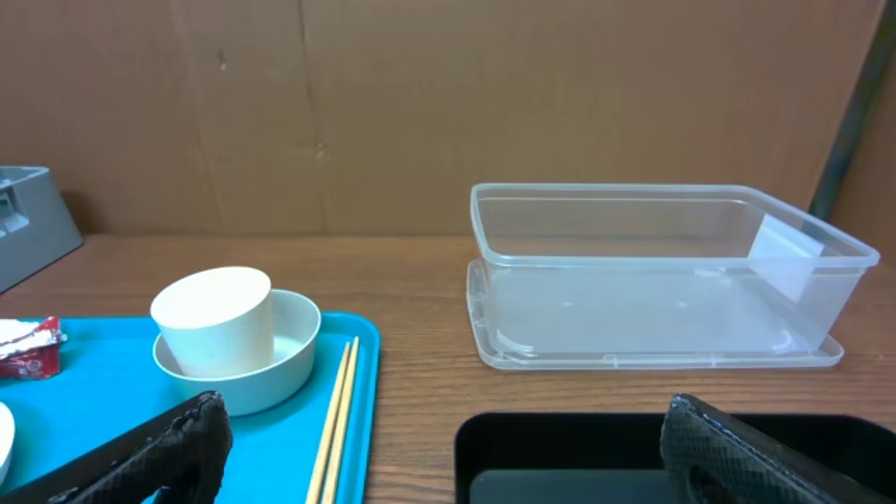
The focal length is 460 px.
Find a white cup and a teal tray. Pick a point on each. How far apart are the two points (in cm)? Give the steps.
White cup: at (210, 310), depth ≈ 31.3 cm
Teal tray: at (109, 391), depth ≈ 35.6 cm
Gap in the image plane ≈ 12.5 cm
Depth gap = 35.6 − 31.3 = 4.3 cm
Total distance = √(gap in the image plane² + depth gap²) = √(12.5² + 4.3²) = 13.2 cm
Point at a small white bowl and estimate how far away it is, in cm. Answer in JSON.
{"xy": [254, 391], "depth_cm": 32.0}
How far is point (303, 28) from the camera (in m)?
0.52
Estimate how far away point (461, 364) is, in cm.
39.2
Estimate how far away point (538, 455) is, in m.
0.28
